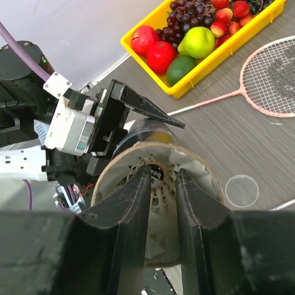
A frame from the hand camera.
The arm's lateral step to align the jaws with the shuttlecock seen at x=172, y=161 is 0.006 m right.
